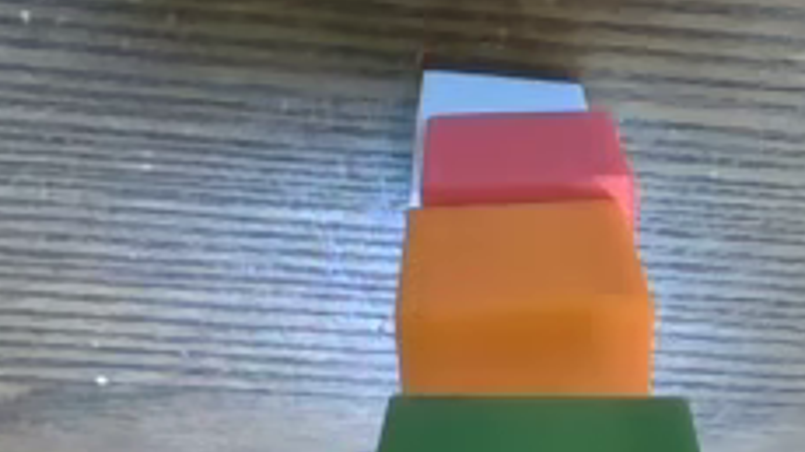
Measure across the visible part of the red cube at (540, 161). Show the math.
Actual span ≈ 2.6 cm
Endpoints: (423, 151), (629, 169)
Apparent span = sqrt((629 - 423)^2 + (169 - 151)^2) = 207 px
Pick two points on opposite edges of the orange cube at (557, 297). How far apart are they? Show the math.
Actual span ≈ 2.6 cm
Endpoints: (400, 297), (649, 297)
Apparent span = 649 - 400 = 249 px
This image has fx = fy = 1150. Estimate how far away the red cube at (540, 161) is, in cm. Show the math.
Depth = focal length * actual span / apparent span = 1150 * 2.6 / 207 = 14.4 cm
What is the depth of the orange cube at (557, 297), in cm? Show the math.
Depth = focal length * actual span / apparent span = 1150 * 2.6 / 249 = 12.0 cm
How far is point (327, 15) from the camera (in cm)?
18.0
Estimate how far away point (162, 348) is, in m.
0.199
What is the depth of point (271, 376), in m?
0.202
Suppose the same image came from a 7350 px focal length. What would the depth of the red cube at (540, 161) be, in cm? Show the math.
Depth = focal length * actual span / apparent span = 7350 * 2.6 / 207 = 92.3 cm
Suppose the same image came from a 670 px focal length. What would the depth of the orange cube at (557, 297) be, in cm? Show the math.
Depth = focal length * actual span / apparent span = 670 * 2.6 / 249 = 7.0 cm
